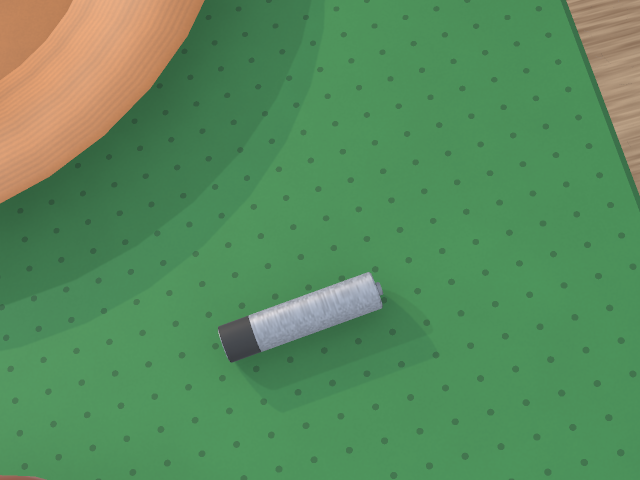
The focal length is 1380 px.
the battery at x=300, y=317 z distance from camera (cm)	36.9
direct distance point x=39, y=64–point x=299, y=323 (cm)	12.0
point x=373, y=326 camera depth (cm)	37.6
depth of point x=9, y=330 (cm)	39.0
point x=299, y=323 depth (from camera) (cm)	36.9
